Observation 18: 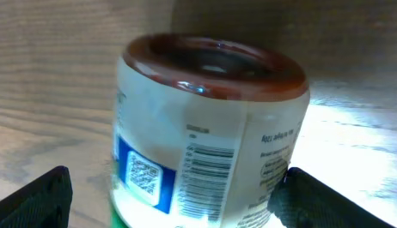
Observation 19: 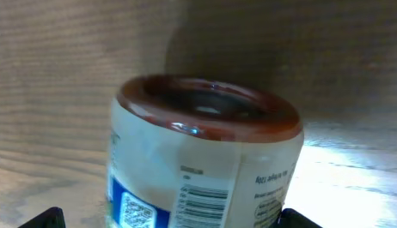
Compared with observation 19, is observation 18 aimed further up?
no

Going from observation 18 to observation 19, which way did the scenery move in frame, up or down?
down

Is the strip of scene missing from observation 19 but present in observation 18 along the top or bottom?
bottom

